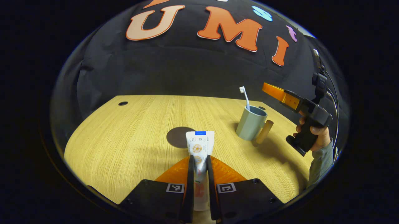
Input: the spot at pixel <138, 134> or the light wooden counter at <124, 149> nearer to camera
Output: Pretty sure it's the light wooden counter at <124, 149>.
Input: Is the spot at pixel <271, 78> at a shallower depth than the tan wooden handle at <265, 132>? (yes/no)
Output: no
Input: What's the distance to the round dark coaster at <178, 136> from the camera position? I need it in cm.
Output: About 28.5 centimetres.
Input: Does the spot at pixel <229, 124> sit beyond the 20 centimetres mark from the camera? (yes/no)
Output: yes
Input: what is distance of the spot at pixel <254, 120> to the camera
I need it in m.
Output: About 0.274 metres.
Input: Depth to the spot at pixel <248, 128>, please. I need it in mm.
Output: The camera is 295 millimetres from the spot at pixel <248, 128>.
